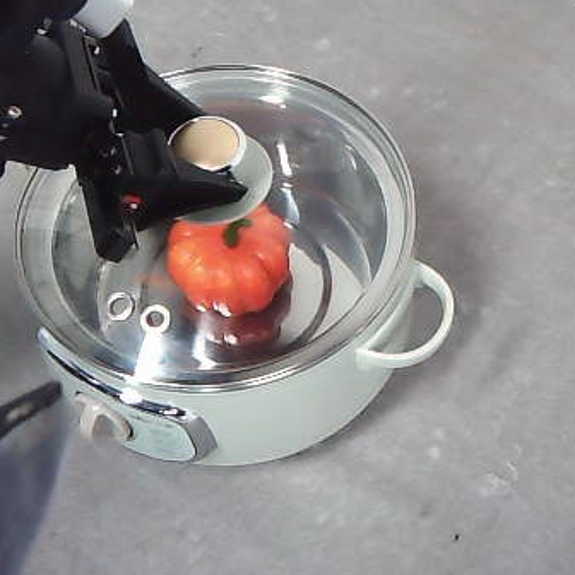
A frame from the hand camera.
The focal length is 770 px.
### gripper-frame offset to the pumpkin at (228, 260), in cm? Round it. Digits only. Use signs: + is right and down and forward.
[-7, 11, 34]

